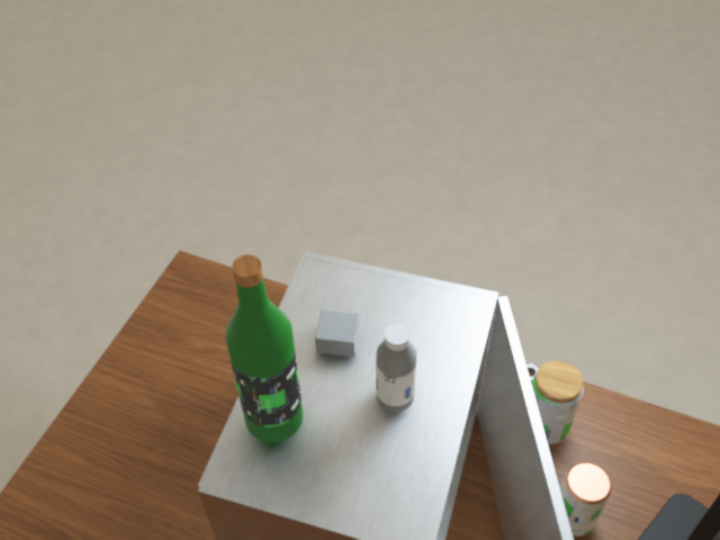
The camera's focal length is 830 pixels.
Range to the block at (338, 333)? 1.121 m.
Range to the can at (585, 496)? 1.217 m.
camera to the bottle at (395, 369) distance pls 1.006 m.
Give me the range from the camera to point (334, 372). 1.120 m.
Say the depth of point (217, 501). 1.016 m.
